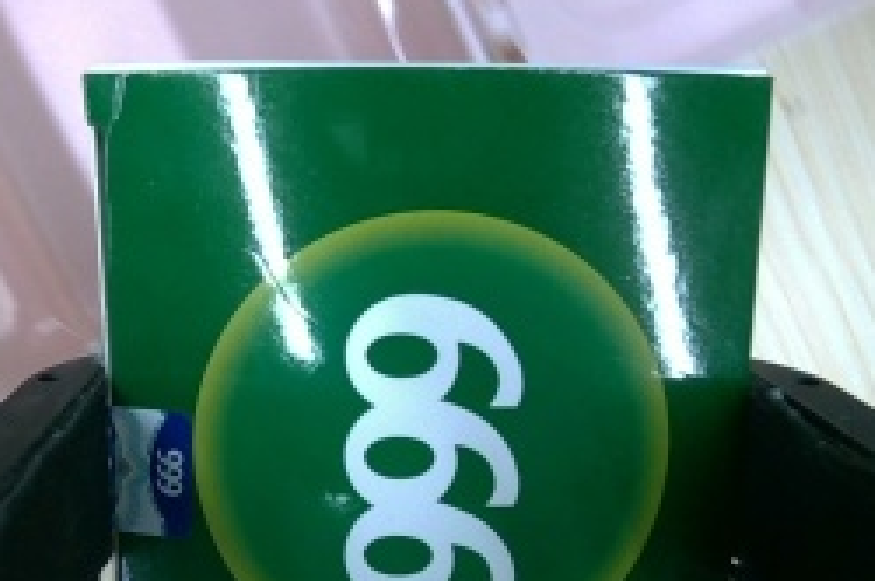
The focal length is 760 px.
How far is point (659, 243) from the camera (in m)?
0.082
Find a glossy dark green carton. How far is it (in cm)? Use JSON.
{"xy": [432, 253], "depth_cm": 8.2}
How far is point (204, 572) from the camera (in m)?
0.088
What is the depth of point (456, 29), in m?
0.290
